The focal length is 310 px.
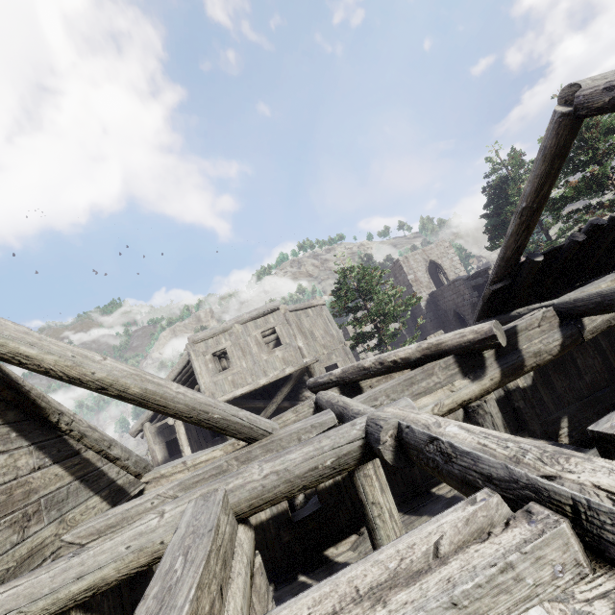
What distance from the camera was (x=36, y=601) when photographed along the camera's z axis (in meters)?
2.71

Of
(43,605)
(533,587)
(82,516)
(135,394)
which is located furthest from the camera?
(82,516)

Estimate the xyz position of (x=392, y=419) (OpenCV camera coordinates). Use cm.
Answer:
(80, 105, 288)

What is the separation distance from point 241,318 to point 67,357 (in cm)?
1023

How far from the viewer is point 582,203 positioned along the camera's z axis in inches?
2408

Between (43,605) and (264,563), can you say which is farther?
(264,563)

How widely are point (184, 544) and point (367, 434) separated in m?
1.84

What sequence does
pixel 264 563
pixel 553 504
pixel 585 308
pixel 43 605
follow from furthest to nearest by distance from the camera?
pixel 264 563, pixel 585 308, pixel 43 605, pixel 553 504

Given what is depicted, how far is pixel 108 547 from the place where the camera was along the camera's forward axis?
290 centimetres

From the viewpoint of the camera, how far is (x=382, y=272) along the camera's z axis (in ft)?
63.0

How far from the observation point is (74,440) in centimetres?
511

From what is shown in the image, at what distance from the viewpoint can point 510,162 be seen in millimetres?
20547

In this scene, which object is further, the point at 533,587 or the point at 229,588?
the point at 229,588

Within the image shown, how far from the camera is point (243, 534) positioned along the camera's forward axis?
301cm

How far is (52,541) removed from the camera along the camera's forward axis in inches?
158

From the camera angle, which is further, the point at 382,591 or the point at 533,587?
the point at 382,591

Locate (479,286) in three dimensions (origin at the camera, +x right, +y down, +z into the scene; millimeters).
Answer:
(15619, -1881, 28000)

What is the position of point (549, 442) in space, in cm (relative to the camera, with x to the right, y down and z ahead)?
(564, 315, 717)

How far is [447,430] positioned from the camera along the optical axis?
2.14m

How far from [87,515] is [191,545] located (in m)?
3.94

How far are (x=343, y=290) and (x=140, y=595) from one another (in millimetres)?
16253

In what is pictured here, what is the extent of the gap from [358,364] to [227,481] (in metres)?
4.31

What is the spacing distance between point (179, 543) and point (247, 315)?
12.0m
